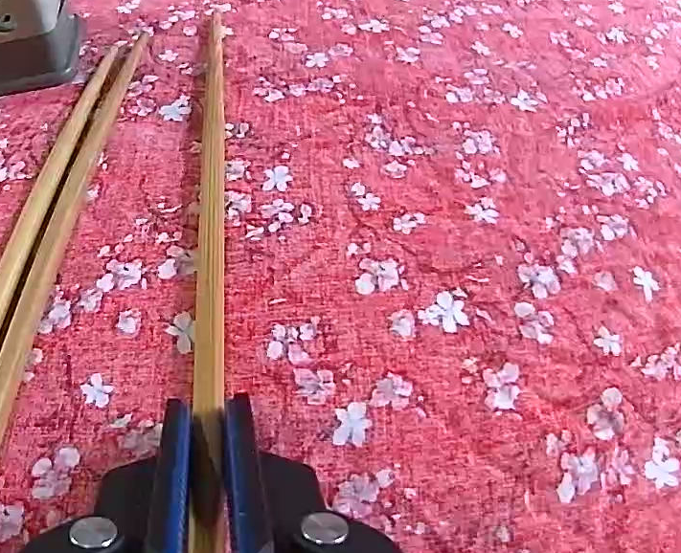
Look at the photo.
Input: Depth reading at the point at x=680, y=210?
Output: 18.5 cm
Input: Depth reading at the point at x=293, y=330?
Output: 14.6 cm
Input: Depth reading at the point at x=523, y=147?
Output: 19.8 cm
